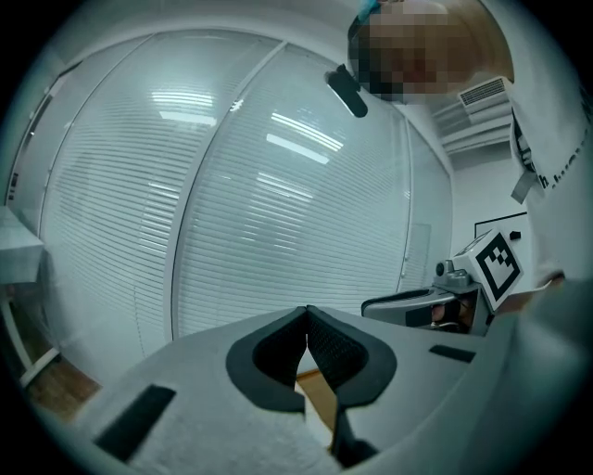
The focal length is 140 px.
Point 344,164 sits 22.7 in from the camera.
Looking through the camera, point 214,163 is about 15.6 in away.
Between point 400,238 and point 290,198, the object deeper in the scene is point 400,238.
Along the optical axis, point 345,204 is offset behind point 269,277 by 3.9 in.
